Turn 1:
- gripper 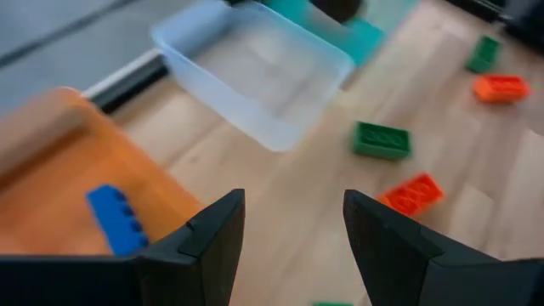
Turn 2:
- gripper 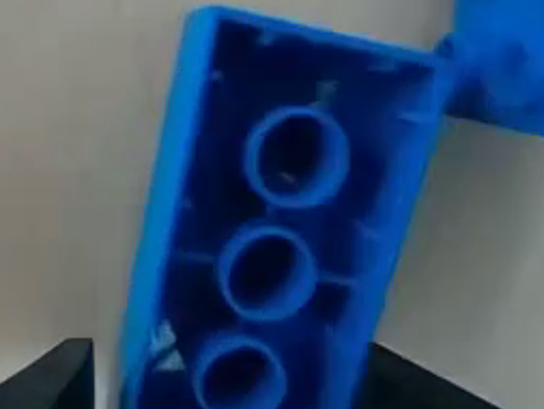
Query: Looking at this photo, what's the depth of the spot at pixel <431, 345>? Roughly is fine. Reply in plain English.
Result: The range from the camera to the spot at pixel <431, 345> is 5 inches.
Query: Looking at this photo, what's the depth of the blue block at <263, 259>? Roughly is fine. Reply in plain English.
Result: The range from the camera to the blue block at <263, 259> is 4 inches.
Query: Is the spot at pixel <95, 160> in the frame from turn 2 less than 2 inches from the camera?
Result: no
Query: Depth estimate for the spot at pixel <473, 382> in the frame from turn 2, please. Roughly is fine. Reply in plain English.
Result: The distance between the lens and the spot at pixel <473, 382> in the frame from turn 2 is 5 inches.
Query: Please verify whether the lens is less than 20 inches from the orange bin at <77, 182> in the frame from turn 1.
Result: yes
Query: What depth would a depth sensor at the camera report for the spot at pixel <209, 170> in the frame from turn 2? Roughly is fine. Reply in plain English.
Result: The spot at pixel <209, 170> in the frame from turn 2 sits 4 inches from the camera.
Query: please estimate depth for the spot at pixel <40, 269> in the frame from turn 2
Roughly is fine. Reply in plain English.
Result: The distance from the camera to the spot at pixel <40, 269> in the frame from turn 2 is 4 inches.
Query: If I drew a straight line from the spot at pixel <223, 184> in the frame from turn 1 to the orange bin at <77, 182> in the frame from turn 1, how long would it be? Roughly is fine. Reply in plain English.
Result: The distance from the spot at pixel <223, 184> in the frame from turn 1 to the orange bin at <77, 182> in the frame from turn 1 is 5 inches.
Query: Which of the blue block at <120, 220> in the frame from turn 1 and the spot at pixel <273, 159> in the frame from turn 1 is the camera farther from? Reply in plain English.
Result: Between the blue block at <120, 220> in the frame from turn 1 and the spot at pixel <273, 159> in the frame from turn 1, the object deeper in the scene is the spot at pixel <273, 159> in the frame from turn 1.
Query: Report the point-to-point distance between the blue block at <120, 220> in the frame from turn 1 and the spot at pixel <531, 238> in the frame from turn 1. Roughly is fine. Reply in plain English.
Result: The direct distance between the blue block at <120, 220> in the frame from turn 1 and the spot at pixel <531, 238> in the frame from turn 1 works out to 16 inches.
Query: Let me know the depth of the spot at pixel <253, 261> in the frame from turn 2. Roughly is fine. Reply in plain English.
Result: The estimated depth of the spot at pixel <253, 261> in the frame from turn 2 from the camera is 4 inches.
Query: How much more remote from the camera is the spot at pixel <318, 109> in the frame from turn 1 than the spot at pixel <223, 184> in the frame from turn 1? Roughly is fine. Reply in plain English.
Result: Along the optical axis, the spot at pixel <318, 109> in the frame from turn 1 is offset behind the spot at pixel <223, 184> in the frame from turn 1 by 2 inches.
